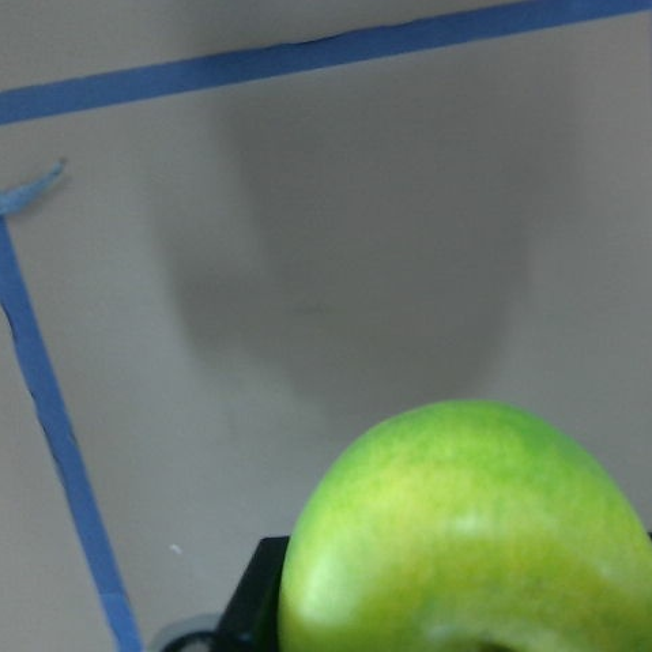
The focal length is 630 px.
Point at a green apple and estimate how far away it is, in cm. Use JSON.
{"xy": [464, 528], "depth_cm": 11.6}
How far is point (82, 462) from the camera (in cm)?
22.6
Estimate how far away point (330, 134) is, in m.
0.215
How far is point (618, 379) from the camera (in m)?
0.256
